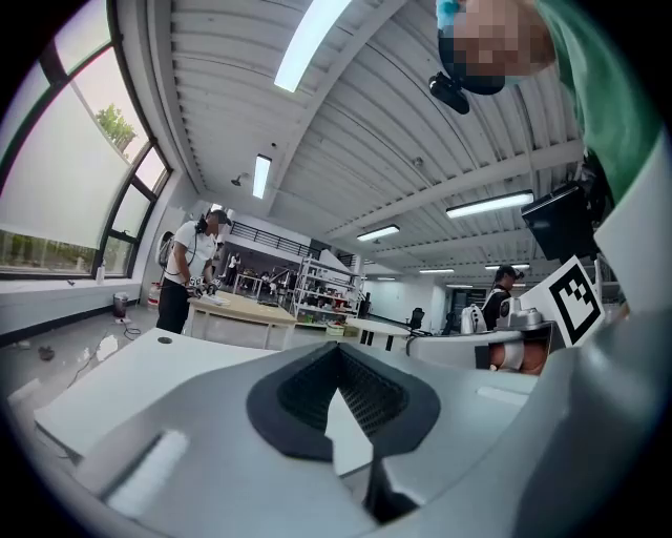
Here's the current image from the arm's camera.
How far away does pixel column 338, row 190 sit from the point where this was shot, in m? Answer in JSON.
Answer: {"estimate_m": 2.71}
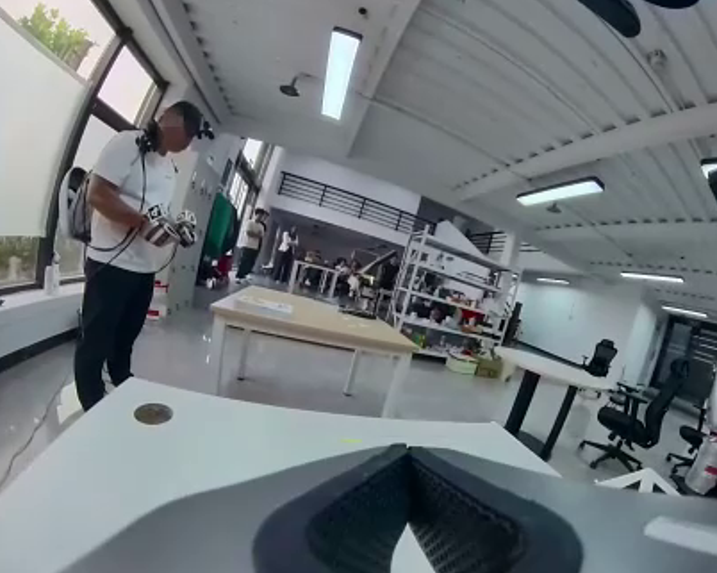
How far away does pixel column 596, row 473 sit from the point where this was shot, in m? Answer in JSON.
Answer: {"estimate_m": 1.37}
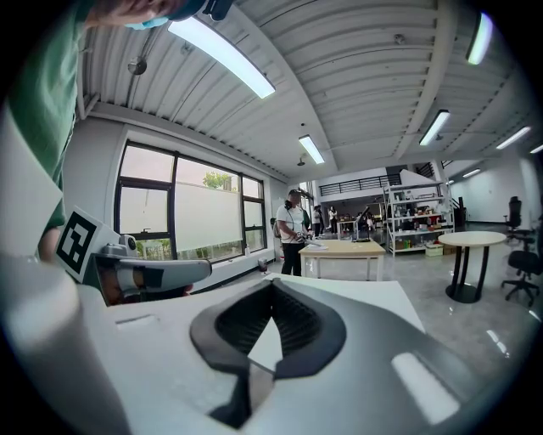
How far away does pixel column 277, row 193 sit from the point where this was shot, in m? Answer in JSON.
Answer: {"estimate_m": 4.20}
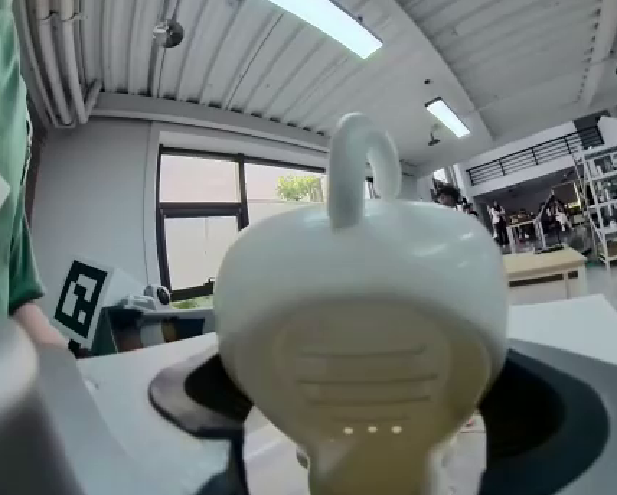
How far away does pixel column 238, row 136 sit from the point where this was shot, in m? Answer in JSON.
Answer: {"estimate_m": 2.30}
